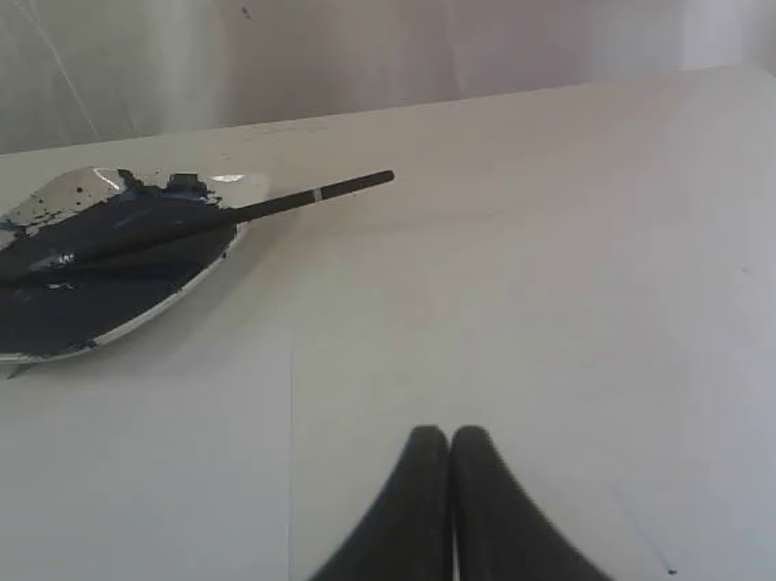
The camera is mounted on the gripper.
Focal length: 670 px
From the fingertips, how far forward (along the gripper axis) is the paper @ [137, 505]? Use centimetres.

17 centimetres.

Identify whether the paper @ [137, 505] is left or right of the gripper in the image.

Left.

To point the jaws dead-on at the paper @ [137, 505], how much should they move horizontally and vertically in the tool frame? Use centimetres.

Left 14 centimetres, then down 13 centimetres.

